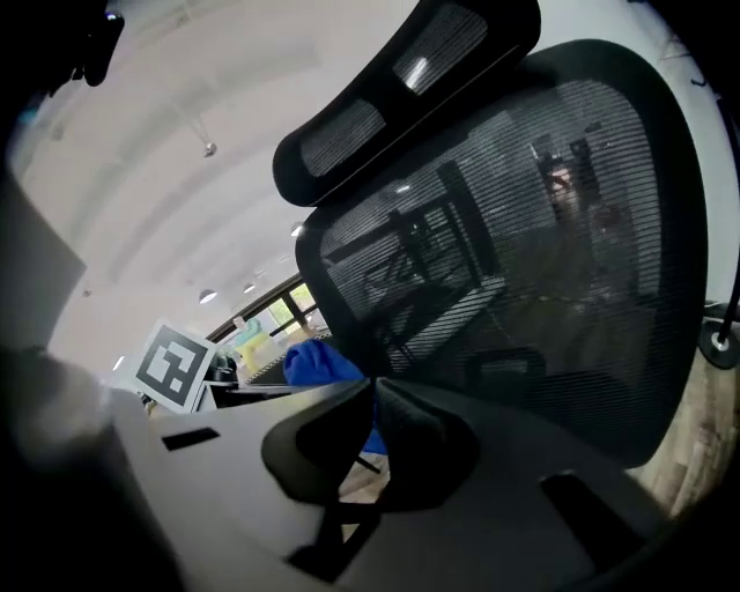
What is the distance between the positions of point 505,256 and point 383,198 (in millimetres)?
142

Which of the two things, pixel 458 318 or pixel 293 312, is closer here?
pixel 458 318

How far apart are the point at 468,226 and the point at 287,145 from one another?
0.893 ft

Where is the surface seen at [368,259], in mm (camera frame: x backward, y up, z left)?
(-221, 45, 8)

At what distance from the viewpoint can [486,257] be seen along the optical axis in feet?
0.481

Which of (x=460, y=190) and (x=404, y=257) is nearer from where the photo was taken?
(x=460, y=190)

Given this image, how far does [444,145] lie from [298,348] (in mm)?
267

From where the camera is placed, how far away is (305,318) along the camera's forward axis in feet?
3.531

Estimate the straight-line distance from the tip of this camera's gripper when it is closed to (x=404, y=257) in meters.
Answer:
0.136

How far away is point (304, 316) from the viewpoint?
42.15 inches

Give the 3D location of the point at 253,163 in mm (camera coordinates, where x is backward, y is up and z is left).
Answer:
(-2440, 2477, 2274)

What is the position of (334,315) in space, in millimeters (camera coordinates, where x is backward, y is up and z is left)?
(-284, -33, 66)

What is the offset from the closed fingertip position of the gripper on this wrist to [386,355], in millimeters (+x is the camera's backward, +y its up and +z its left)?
(-142, -36, -25)

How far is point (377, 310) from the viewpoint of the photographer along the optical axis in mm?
236

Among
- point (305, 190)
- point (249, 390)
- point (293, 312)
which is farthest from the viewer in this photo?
point (293, 312)

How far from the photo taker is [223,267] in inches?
177.05

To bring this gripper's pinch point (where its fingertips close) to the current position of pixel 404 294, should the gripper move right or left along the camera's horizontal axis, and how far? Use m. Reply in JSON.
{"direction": "right", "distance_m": 0.042}

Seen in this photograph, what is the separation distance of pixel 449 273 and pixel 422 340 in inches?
3.52

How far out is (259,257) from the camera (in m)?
5.352

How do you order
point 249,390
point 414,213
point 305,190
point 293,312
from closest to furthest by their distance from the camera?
point 249,390, point 414,213, point 305,190, point 293,312

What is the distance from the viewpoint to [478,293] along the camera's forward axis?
0.526 feet

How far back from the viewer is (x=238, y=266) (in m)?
4.989

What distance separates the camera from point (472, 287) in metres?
0.162

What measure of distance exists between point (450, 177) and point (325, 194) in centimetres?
15.7

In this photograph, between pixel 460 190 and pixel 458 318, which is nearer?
pixel 460 190

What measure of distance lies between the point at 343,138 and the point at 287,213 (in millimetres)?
5277

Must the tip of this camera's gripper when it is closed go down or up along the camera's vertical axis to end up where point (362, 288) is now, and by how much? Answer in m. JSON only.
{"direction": "up", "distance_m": 0.062}
